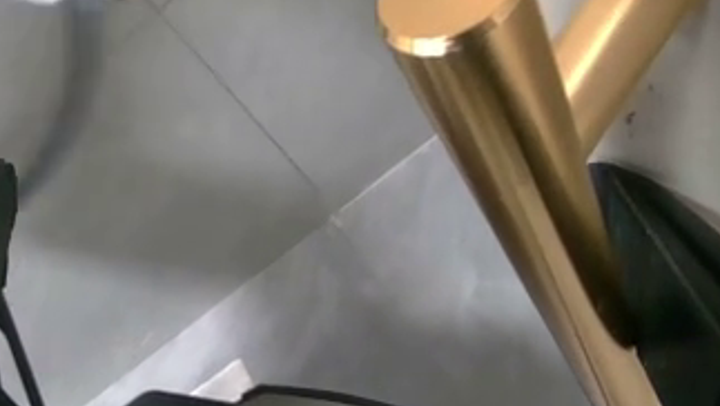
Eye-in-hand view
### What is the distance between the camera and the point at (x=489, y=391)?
30.8 inches

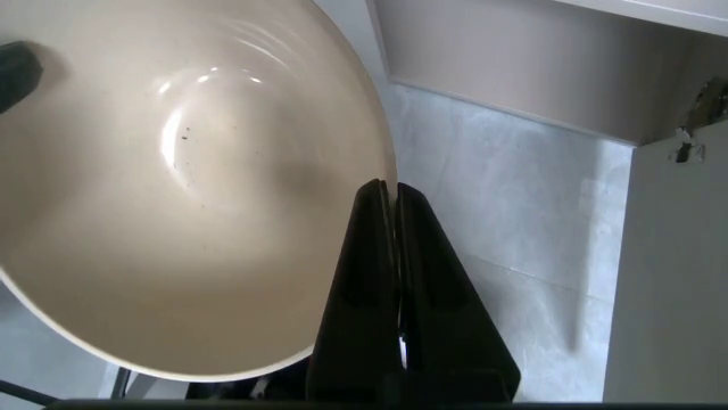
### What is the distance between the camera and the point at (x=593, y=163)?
26.7 inches

